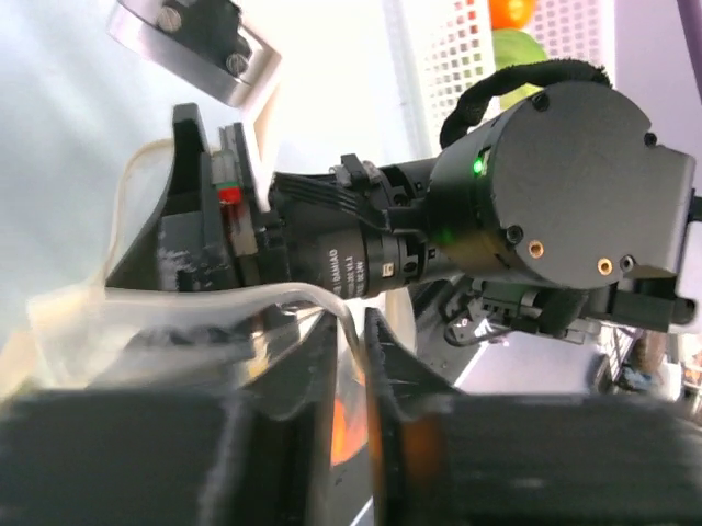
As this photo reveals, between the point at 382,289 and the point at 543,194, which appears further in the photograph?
the point at 382,289

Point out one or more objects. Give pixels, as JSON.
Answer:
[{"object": "film", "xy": [165, 318]}]

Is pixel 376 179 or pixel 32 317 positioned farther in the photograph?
pixel 32 317

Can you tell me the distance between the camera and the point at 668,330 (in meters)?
0.184

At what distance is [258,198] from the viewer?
148mm

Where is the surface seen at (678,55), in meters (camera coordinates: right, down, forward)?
(0.402, -0.262, 0.528)

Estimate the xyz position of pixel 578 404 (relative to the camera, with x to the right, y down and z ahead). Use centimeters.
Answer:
(1.8, 1.1, 3.4)

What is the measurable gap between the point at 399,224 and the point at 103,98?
207 millimetres

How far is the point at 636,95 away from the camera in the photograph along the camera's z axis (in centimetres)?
58.6

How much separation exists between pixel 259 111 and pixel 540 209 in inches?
3.45

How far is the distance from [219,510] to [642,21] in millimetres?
698

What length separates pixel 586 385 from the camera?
847mm

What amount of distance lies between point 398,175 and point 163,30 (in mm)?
106

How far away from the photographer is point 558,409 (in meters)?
0.034

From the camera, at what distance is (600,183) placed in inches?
4.80

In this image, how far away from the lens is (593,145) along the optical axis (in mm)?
121

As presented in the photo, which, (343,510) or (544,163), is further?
(343,510)

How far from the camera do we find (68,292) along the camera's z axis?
256 millimetres
